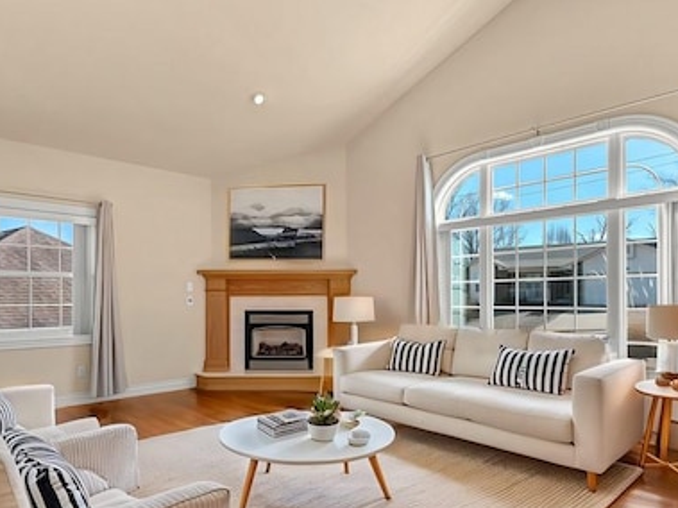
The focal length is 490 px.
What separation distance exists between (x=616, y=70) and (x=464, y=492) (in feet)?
10.8

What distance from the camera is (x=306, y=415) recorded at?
2.87m

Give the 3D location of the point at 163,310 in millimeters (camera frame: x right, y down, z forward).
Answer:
(-2029, 673, 5731)

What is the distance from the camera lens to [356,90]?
16.6 ft

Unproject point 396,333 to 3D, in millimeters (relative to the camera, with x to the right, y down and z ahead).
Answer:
(626, 874, 5230)

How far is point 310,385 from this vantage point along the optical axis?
556 cm

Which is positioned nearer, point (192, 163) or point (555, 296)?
point (555, 296)

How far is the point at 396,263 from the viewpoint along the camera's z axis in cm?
530

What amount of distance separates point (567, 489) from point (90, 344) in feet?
15.4

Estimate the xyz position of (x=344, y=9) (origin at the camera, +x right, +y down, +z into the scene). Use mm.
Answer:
(52, -1922, 4085)

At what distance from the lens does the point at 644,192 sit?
145 inches

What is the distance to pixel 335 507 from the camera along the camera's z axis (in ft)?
8.24

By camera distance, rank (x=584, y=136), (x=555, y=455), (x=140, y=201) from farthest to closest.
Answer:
(x=140, y=201), (x=584, y=136), (x=555, y=455)

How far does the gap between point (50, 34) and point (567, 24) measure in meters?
3.95

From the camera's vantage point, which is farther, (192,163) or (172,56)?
(192,163)

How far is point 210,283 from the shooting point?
19.6ft

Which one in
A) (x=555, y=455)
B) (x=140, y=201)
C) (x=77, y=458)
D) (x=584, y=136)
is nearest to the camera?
(x=77, y=458)

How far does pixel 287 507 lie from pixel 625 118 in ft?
11.8

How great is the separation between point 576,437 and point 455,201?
283cm

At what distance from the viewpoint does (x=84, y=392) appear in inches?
203

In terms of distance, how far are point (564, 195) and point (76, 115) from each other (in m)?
4.36

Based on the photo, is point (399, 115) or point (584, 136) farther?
point (399, 115)

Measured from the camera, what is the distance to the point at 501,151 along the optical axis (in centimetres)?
453
